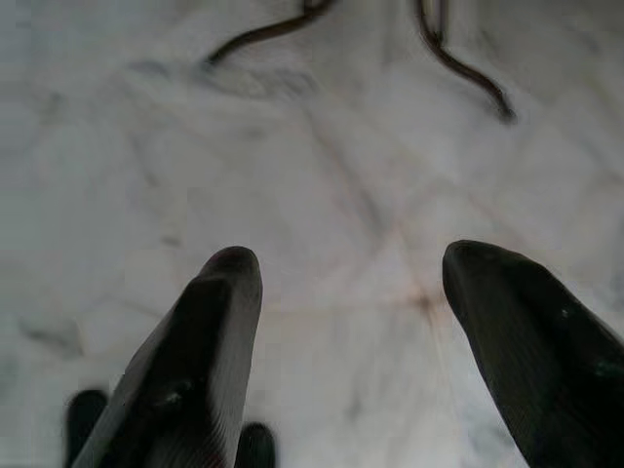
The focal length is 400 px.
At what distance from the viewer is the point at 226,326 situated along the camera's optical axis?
0.208ft

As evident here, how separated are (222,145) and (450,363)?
589 mm

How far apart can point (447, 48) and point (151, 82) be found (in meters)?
0.643

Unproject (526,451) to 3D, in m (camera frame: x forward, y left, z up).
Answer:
(0.067, -0.037, -0.038)

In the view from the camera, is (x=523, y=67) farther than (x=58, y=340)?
Yes

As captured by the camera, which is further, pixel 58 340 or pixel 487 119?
pixel 487 119

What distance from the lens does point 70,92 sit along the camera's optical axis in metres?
0.813

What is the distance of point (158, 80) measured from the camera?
2.706 feet

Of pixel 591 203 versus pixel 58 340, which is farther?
pixel 591 203

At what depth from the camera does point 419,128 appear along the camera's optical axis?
0.822m

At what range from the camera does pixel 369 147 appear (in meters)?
0.808

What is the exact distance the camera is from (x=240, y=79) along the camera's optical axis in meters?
0.834

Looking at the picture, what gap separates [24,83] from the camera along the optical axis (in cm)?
81.3

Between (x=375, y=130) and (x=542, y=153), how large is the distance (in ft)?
1.153

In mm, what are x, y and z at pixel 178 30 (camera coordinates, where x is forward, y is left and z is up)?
(854, 285, 431)

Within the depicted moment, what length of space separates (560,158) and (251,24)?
2.355 ft

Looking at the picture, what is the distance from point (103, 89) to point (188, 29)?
0.220m

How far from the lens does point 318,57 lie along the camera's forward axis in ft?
2.795

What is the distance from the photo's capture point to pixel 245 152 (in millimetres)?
802

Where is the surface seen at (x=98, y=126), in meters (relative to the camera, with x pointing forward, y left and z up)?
(0.802, 0.430, 0.210)

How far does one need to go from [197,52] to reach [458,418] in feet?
2.824
